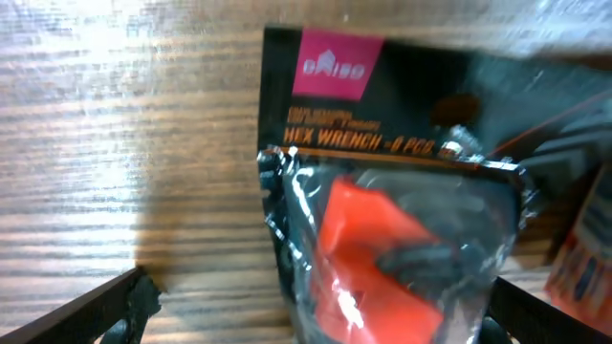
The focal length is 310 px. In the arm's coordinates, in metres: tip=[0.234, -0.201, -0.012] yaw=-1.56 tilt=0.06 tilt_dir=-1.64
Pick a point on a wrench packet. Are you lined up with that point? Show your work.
Wrench packet: pixel (354, 82)
Spot straight below the gripper: (302, 273)
Error right in the picture ≈ 0.011 m
Error up in the picture ≈ 0.060 m
Picture right, in the arm's axes = (cos(yaw), sin(yaw)) = (cos(-1.56), sin(-1.56)) = (0.011, -1.000)
Picture up, in the arm's axes = (-sin(yaw), cos(yaw)) = (1.000, 0.011)
Move = error right × picture right + error up × picture up = 0.011 × (0.011, -1.000) + 0.060 × (1.000, 0.011) = (0.060, -0.010) m
New position = tip + move = (0.234, -0.201) + (0.060, -0.010) = (0.294, -0.211) m
Distance to move = √(0.060² + (-0.010)²) = 0.061 m
Lined up (within 0.02 m)? 0.061 ≥ 0.02, so no
